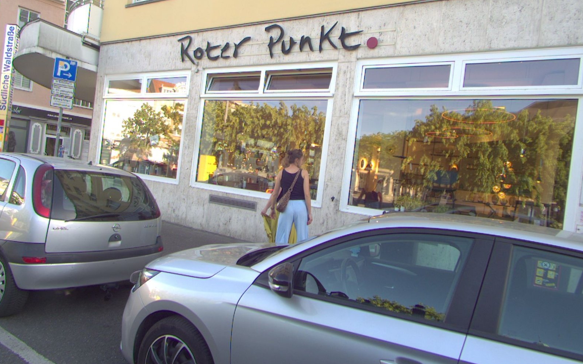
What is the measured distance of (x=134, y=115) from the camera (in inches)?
426

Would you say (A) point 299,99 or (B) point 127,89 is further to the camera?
(B) point 127,89

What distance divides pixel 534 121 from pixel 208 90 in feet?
32.8

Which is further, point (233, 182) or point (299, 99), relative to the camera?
point (233, 182)

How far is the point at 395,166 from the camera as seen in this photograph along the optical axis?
1144 centimetres

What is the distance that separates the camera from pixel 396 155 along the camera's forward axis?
448 inches

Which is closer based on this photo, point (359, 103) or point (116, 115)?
point (359, 103)

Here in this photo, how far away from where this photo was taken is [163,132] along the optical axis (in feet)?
49.5

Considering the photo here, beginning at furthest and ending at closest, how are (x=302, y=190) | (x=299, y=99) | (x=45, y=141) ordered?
(x=45, y=141), (x=299, y=99), (x=302, y=190)

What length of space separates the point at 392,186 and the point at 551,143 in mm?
4101

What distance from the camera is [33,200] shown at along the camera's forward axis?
3075 millimetres

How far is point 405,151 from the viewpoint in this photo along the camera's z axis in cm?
1155

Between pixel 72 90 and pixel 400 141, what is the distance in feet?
29.2

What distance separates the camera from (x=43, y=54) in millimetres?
8845

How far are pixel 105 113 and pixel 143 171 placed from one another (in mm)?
2185

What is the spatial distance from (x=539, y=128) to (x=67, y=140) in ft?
87.7

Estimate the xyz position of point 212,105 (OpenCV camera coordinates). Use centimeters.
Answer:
(-186, -172, 841)

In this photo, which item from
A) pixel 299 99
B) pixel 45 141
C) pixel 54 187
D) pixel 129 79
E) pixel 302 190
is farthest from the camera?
pixel 45 141

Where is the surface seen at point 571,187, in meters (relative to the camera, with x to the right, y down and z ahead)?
(4.20, 0.08, 5.65)

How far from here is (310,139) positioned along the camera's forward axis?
1317 cm

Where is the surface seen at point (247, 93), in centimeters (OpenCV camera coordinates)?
(-92, -179, 757)

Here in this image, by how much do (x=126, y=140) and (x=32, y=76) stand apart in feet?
14.8

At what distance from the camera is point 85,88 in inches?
495
